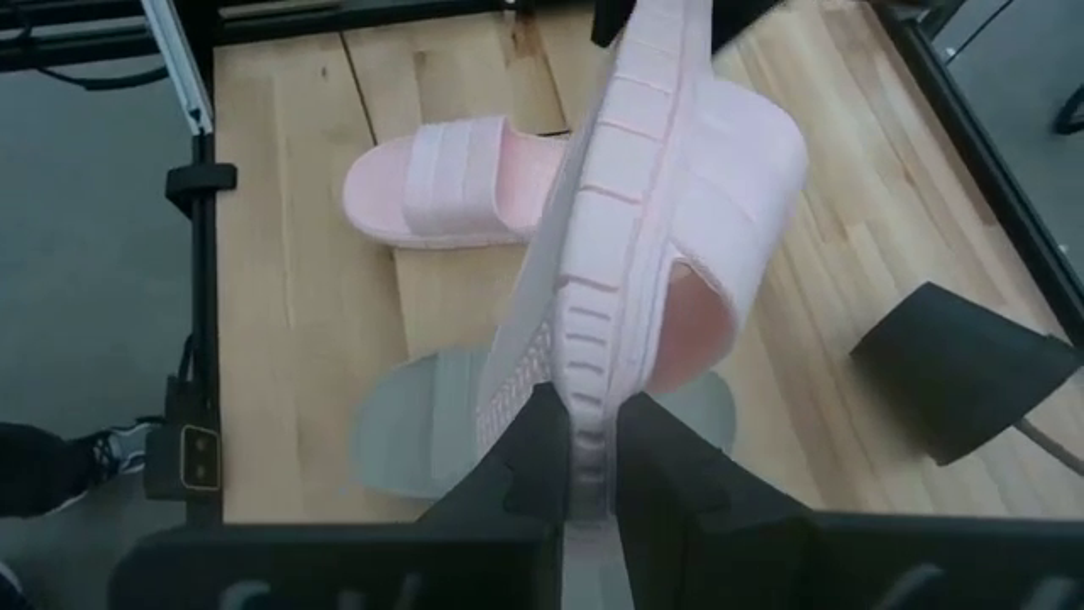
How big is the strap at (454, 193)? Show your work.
Physical span ~ 8.6 cm
Edge pixels: (454, 123), (455, 235)
Apparent span = sqrt((455 - 454)**2 + (235 - 123)**2) = 112 px
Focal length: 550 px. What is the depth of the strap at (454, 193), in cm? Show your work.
Distance from the camera = focal length * physical span / apparent span = 550 * 8.6 / 112 = 42.2 cm
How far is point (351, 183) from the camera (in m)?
0.422
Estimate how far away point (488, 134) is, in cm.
40.7
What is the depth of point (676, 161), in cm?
11.6
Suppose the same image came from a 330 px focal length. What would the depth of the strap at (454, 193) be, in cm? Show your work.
Distance from the camera = focal length * physical span / apparent span = 330 * 8.6 / 112 = 25.3 cm
